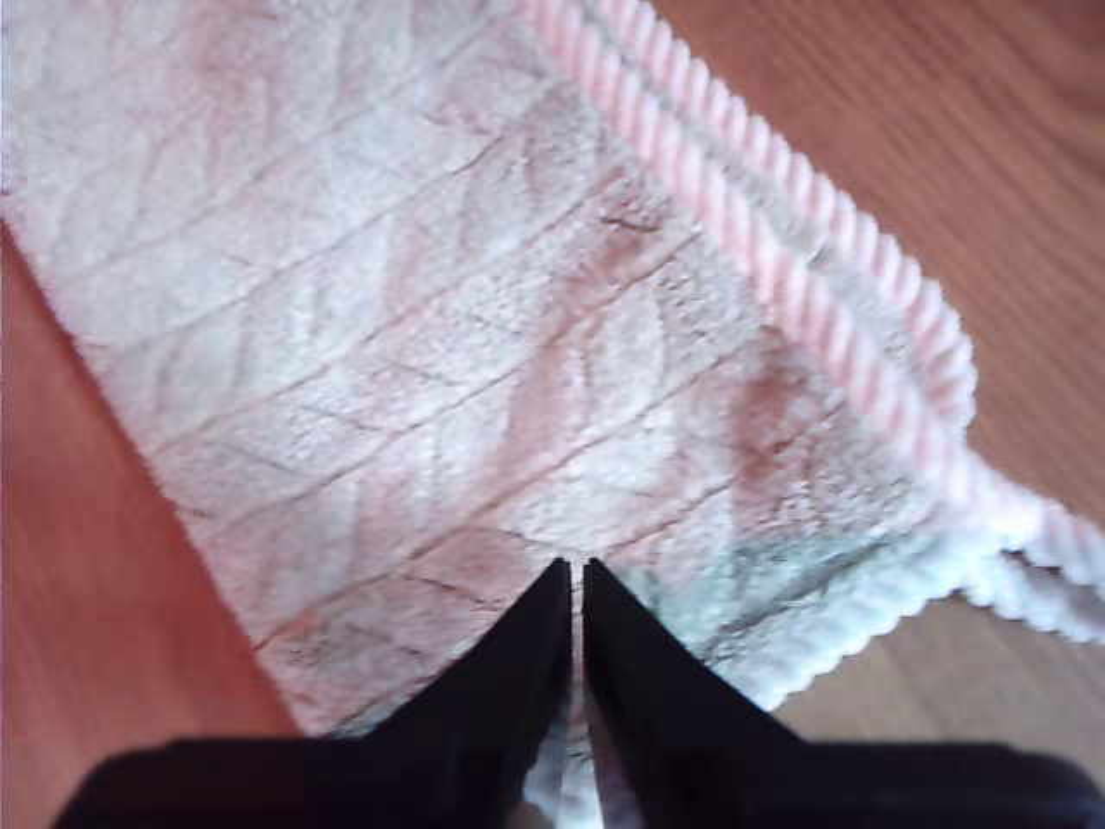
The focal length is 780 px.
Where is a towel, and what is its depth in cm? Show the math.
Position in the image: (380, 311)
Opposite edges: (90, 367), (972, 367)
Span in the image = 972 - 90 = 882 px
Real span ≈ 17.6 cm
Depth = focal length × real span / span in the image = 780 × 17.6 / 882 = 15.6 cm
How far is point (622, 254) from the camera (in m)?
0.153
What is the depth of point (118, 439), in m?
0.172
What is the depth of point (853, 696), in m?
0.148
